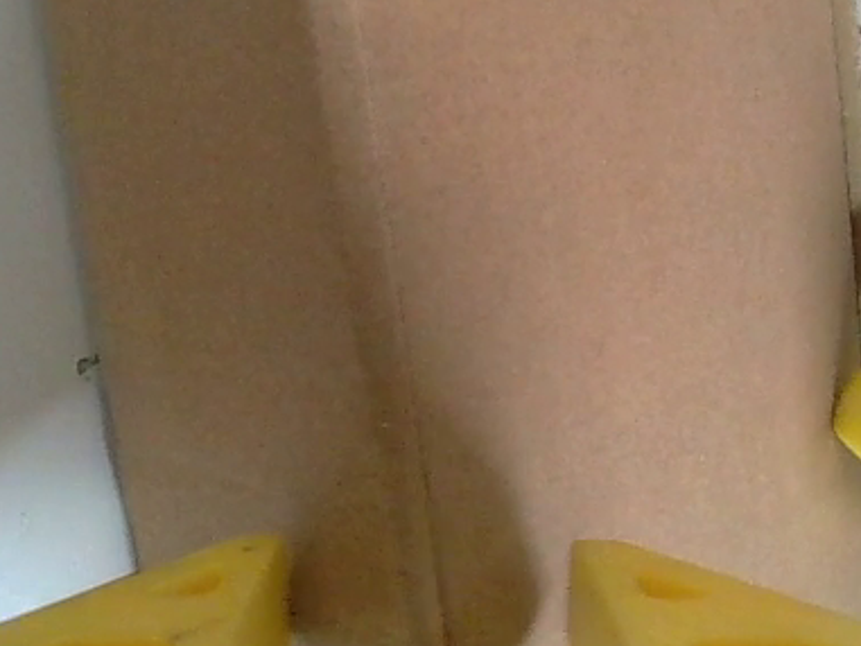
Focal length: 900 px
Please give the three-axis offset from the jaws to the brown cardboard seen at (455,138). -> 0.003 metres to the right, 0.043 metres up and 0.016 metres forward in the gripper frame.
